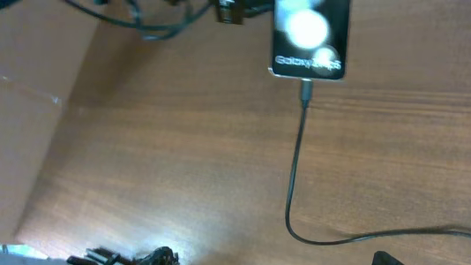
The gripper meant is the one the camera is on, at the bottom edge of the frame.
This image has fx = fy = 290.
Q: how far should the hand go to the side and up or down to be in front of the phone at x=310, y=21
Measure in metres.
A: 0.032 right and 0.076 up
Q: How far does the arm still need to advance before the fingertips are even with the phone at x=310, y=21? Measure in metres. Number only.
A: 0.218
